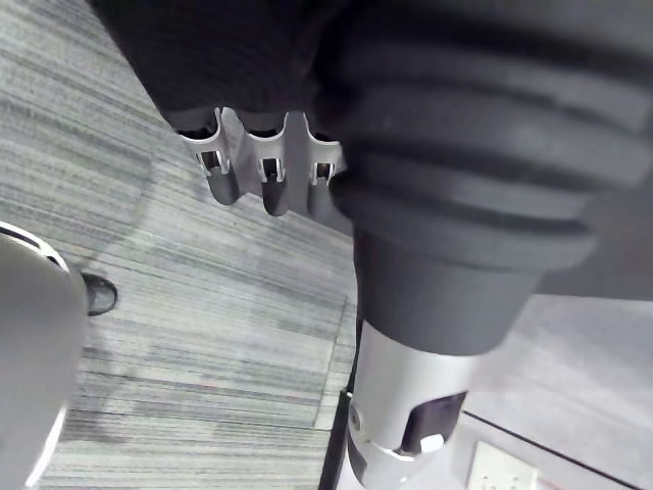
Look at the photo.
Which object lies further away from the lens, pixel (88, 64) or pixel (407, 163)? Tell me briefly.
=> The farther one is pixel (88, 64).
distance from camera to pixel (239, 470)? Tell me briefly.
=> Depth: 65.9 centimetres.
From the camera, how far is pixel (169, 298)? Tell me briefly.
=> Roughly 58.8 centimetres.
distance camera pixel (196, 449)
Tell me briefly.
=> 61.3 centimetres from the camera.
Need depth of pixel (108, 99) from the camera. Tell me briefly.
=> It's roughly 53.9 centimetres from the lens.
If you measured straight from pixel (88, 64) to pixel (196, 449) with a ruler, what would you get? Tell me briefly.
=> approx 74.0 centimetres
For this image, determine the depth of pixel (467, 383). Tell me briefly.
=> The depth is 7.7 centimetres.
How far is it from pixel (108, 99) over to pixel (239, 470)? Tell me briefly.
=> 77.4 centimetres
